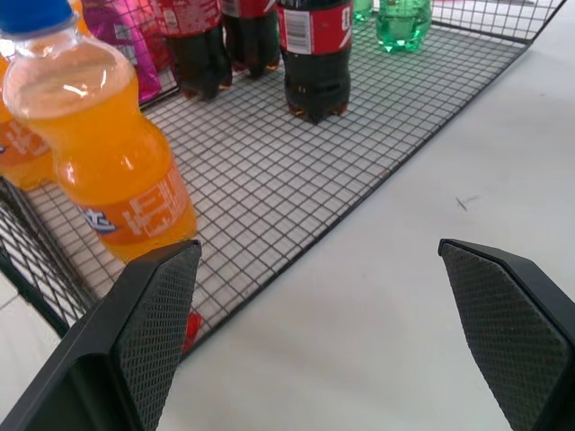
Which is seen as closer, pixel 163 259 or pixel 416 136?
pixel 163 259

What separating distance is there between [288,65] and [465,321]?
26.1cm

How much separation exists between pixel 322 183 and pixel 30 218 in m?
0.230

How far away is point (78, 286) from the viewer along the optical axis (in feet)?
0.748

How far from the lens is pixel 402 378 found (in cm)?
16.7

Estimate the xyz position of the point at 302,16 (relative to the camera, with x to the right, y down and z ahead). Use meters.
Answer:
(0.011, -0.149, 0.257)

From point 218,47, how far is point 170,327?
1.054 ft

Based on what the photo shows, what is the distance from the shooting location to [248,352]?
7.27 inches

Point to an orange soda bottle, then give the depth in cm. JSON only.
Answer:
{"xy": [103, 153], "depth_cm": 17.0}

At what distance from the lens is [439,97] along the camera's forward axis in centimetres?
33.6

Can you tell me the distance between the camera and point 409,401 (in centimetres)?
16.0

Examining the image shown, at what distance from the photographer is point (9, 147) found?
0.865 feet

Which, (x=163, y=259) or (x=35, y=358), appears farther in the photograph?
(x=35, y=358)

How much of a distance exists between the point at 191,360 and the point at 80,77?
5.72 inches

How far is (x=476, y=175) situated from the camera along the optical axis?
257 millimetres

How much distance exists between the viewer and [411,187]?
0.842 feet

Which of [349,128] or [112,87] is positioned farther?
[349,128]

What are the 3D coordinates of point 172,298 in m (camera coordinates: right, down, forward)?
(-0.027, 0.019, 0.083)
